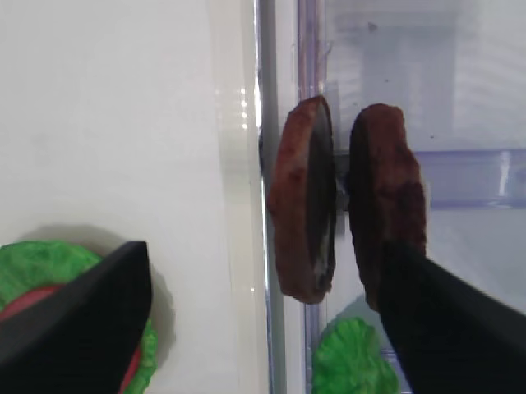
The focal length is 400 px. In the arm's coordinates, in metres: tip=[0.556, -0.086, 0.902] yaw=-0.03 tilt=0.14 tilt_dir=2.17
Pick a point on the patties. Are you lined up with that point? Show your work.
Patties: pixel (302, 208)
Where the gripper would land: (268, 237)
Error right in the picture ≈ 0.012 m
Error up in the picture ≈ 0.012 m
Picture right, in the arm's axes = (cos(yaw), sin(yaw)) = (cos(-0.03), sin(-0.03)) = (1.000, -0.030)
Picture up, in the arm's axes = (-sin(yaw), cos(yaw)) = (0.030, 1.000)
Move = error right * picture right + error up * picture up = 0.012 * (1.000, -0.030) + 0.012 * (0.030, 1.000) = (0.012, 0.012) m
Target = tip + move = (0.556, -0.086) + (0.012, 0.012) = (0.568, -0.074) m
Length of the move = sqrt(0.012^2 + 0.012^2) = 0.017 m
Lined up (within 0.02 m)? 0.017 < 0.02, so yes
